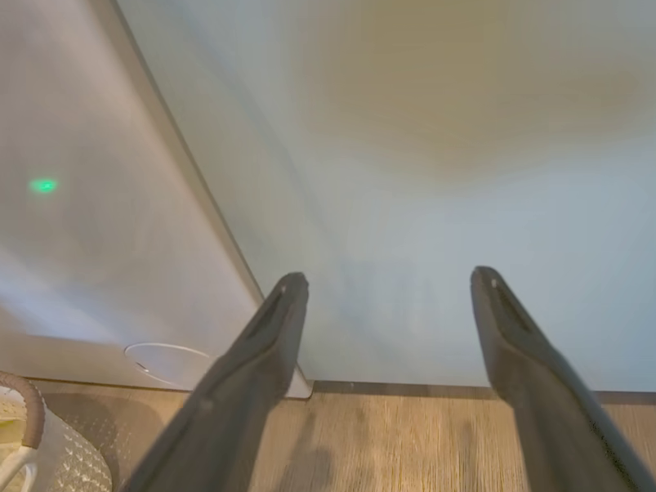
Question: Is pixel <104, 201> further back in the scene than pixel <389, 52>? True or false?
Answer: true

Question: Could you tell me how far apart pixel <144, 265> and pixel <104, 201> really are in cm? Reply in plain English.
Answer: Best guess: 5.5 centimetres.

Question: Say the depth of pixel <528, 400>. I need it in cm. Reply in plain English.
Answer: Somewhere near 7.1 centimetres.

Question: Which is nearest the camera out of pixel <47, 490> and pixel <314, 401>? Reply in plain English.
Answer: That would be pixel <47, 490>.

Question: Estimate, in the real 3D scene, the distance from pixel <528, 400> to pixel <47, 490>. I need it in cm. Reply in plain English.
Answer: I'd say 40.5 centimetres.

